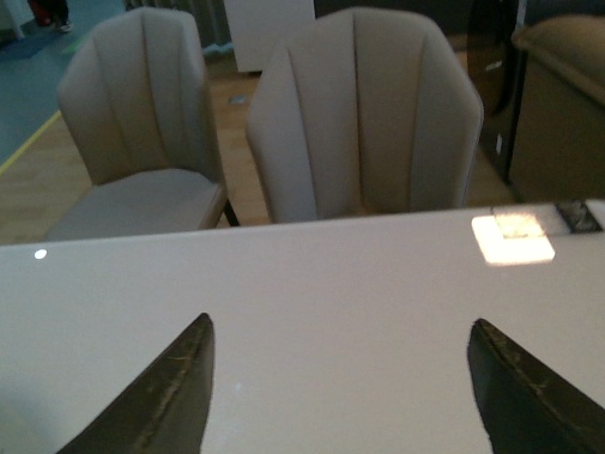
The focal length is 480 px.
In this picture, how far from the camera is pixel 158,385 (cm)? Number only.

7.6

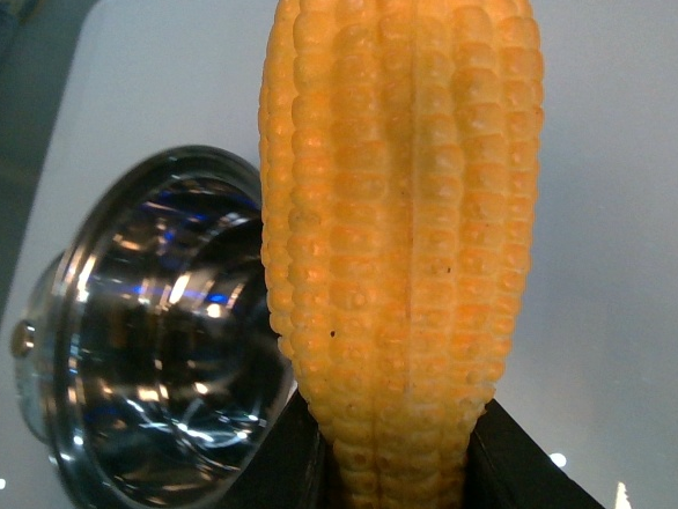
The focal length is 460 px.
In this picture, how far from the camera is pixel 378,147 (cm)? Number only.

6.8

